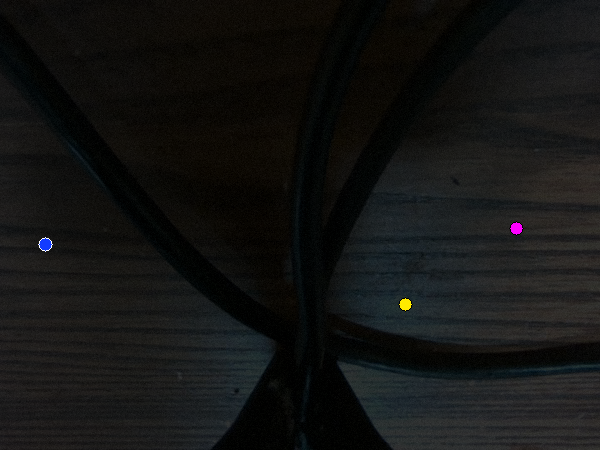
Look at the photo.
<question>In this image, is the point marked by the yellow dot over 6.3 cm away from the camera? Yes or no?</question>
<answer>yes</answer>
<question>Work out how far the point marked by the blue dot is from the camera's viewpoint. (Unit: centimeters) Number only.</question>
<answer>7.8</answer>
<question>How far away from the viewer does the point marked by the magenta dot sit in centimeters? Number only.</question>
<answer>7.4</answer>
